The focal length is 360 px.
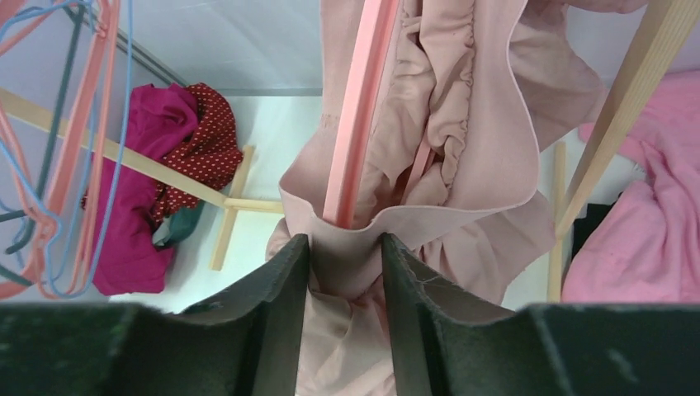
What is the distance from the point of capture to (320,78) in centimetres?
74.3

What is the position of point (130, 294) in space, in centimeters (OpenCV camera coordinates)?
(-48.7, 21.2, 79.0)

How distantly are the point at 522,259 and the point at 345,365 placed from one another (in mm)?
127

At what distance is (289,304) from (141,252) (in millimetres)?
690

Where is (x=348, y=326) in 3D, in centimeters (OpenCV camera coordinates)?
(0.0, 5.1, 14.2)

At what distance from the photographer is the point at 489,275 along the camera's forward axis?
19.4 cm

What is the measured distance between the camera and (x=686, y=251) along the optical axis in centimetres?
40.1

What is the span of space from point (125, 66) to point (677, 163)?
3.378 feet

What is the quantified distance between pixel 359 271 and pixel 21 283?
357 mm

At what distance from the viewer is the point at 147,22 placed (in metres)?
0.717

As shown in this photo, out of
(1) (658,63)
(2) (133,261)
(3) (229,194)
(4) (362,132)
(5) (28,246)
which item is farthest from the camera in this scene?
(3) (229,194)

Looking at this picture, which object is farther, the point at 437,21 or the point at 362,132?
the point at 437,21

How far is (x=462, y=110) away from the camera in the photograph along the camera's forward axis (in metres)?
0.175

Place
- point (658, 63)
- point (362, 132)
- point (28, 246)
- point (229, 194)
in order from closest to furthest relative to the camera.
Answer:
point (362, 132)
point (658, 63)
point (28, 246)
point (229, 194)

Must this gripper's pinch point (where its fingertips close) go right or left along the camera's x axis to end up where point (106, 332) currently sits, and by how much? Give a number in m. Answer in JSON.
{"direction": "left", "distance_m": 0.021}

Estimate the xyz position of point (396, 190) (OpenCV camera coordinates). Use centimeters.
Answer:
(2.5, -0.5, 18.4)

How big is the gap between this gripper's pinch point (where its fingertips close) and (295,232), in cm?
2.1

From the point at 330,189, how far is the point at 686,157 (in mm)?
536

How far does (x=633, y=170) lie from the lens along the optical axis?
49.3cm

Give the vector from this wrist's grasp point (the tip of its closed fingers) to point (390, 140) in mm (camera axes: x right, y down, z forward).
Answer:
(22, -46, 27)

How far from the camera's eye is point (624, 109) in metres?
0.204

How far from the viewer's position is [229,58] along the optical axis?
30.22 inches

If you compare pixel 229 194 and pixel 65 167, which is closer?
pixel 65 167

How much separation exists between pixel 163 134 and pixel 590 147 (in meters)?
0.736

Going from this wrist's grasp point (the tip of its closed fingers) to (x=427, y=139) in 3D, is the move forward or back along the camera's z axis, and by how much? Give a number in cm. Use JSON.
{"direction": "forward", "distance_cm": 3.3}

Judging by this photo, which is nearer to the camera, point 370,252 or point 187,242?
point 370,252

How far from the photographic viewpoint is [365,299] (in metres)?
0.154
